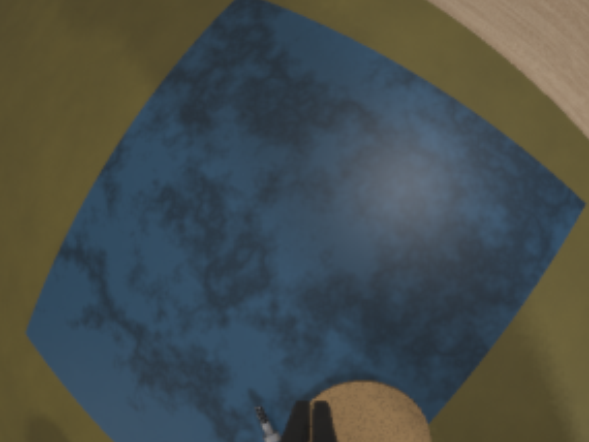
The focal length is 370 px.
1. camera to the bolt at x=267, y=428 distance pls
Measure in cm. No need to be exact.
About 21 centimeters.
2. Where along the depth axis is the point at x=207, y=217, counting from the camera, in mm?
About 247 millimeters.
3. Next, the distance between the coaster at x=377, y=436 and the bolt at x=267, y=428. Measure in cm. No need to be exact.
About 7 centimeters.
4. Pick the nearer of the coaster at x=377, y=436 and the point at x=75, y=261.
The coaster at x=377, y=436.
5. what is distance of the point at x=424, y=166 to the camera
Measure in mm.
About 219 millimeters.
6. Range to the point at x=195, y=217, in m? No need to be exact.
About 0.25 meters.
